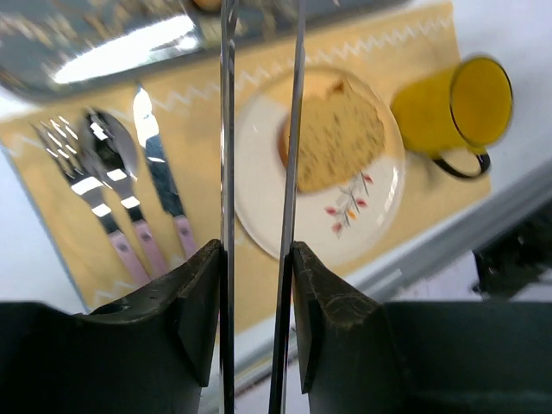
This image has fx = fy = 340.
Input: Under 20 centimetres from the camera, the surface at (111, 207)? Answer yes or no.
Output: no
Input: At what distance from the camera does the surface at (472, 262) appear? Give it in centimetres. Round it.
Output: roughly 47 centimetres
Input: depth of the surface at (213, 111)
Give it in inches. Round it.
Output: roughly 12 inches
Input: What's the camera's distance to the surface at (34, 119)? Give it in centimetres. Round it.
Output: roughly 25 centimetres
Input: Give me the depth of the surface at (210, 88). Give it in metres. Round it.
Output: roughly 0.31 metres
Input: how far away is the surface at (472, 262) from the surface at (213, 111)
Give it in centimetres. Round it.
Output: roughly 40 centimetres
